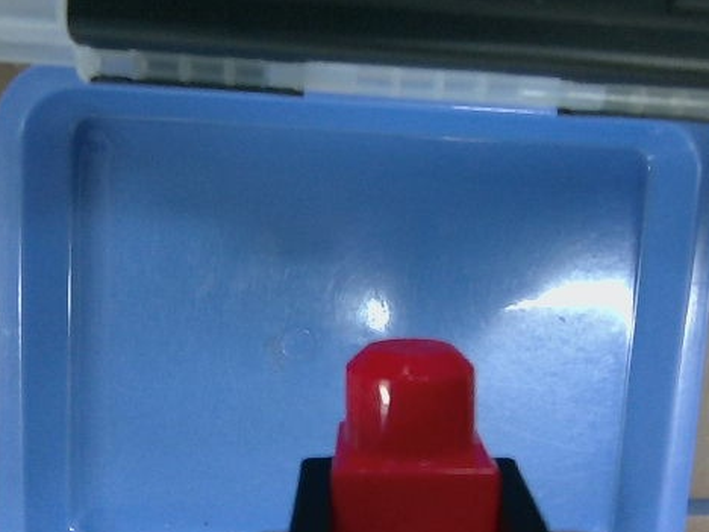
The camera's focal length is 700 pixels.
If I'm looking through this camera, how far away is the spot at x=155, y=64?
approximately 17.2 centimetres
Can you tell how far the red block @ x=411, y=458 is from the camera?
approximately 14.3 centimetres
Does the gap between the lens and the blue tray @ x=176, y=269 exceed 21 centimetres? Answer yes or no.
yes
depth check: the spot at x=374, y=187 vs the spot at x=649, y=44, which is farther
the spot at x=374, y=187
